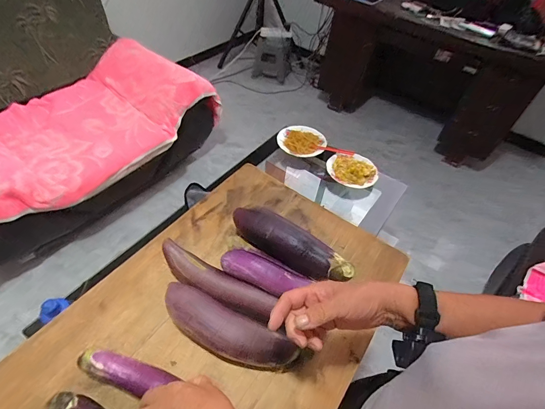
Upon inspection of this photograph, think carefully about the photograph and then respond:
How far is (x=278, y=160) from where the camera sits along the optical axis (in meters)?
1.341

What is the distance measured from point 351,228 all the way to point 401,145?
1843 millimetres

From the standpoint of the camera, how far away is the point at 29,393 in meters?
0.421

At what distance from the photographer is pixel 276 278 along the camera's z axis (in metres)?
0.489

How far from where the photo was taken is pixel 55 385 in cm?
43.4

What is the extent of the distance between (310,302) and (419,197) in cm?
160.4

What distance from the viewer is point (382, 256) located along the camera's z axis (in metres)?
0.620

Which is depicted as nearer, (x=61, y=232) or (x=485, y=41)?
(x=61, y=232)

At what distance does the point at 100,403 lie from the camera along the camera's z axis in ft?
1.409

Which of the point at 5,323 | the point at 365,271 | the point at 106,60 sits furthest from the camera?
the point at 106,60

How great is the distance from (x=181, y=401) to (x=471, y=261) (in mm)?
1665

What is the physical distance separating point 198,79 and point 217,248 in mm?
1171

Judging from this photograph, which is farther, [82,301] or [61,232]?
[61,232]

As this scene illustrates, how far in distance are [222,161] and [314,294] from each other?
167.9cm

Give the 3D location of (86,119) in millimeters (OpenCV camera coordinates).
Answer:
(-828, -380, 1396)

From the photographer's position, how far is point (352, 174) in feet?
3.923

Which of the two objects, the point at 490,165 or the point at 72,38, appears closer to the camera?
the point at 72,38

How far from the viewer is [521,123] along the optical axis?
199.9 centimetres

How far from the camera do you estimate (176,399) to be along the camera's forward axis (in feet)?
1.166

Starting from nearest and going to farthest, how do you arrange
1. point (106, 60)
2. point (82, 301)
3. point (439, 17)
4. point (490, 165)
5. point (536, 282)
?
point (82, 301)
point (536, 282)
point (106, 60)
point (439, 17)
point (490, 165)

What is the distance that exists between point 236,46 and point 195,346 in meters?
2.605

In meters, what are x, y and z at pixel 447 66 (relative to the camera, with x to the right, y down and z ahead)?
(1.142, -0.901, 2.082)

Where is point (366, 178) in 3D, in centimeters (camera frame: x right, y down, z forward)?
(35.9, -9.8, 119.5)
